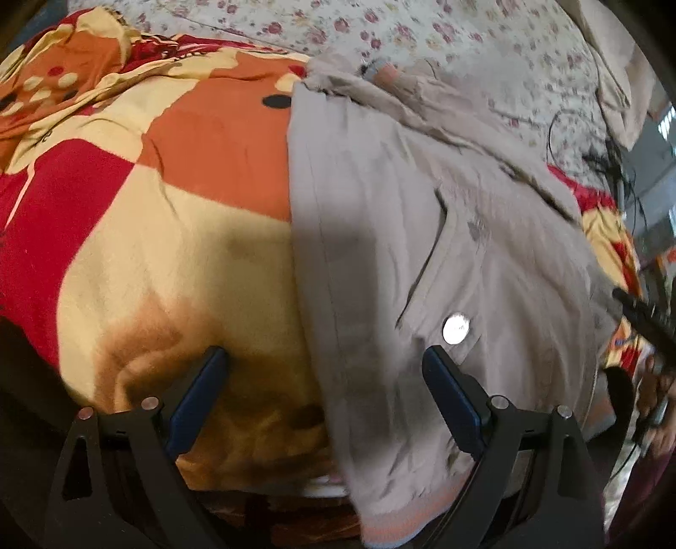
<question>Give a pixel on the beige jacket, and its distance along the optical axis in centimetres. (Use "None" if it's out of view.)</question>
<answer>[443, 254], 14.0 centimetres</answer>
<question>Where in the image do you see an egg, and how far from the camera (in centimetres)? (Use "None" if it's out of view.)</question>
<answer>None</answer>
